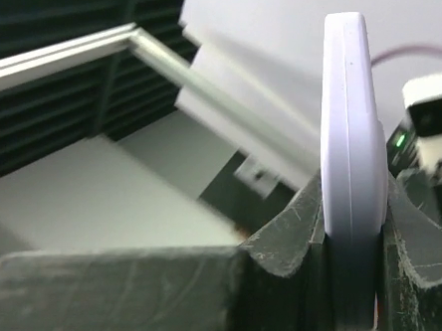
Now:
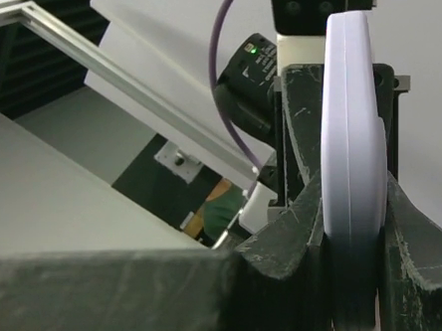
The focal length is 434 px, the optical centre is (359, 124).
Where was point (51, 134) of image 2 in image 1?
[145, 155]
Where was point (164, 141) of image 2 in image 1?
[244, 158]
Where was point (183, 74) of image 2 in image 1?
[264, 90]
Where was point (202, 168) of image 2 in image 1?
[279, 182]
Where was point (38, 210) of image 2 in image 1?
[134, 224]
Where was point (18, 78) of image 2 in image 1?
[119, 104]
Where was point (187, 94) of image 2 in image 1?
[268, 109]
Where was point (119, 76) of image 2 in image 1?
[209, 93]
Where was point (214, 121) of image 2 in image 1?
[292, 135]
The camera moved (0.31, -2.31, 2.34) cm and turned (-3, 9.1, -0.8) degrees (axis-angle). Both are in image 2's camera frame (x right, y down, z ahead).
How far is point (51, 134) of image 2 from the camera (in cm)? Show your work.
Same point in image 1: (145, 155)
Lens distortion: too large to triangulate
Depth by eye: about 318.3 cm
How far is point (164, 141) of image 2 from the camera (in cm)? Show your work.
Same point in image 1: (244, 158)
Lens distortion: small
Without the rotation = (244, 158) rotated by (3, -9.1, 0.8) degrees = (166, 134)
Shift in y = 134 - 141 = -7 px, too small to triangulate
Depth by eye: about 121.7 cm
